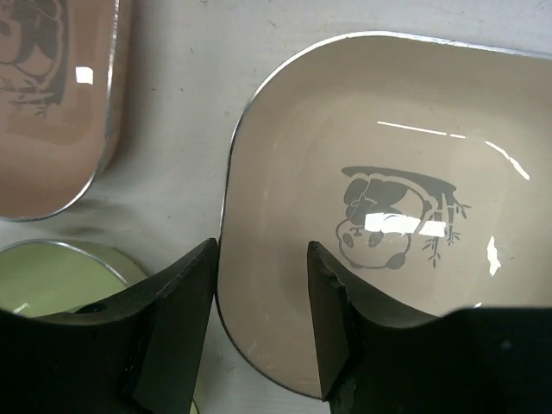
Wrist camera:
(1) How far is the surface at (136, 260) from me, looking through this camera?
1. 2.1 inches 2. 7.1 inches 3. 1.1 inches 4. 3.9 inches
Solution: 2
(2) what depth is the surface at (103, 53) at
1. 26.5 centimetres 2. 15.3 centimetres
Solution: 2
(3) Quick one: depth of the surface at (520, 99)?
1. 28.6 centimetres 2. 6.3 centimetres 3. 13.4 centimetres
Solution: 3
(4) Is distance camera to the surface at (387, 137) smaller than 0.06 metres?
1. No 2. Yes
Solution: 1
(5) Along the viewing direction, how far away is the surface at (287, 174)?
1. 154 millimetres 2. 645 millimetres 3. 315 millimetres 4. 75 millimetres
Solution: 1
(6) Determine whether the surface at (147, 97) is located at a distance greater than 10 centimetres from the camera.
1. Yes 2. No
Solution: 1
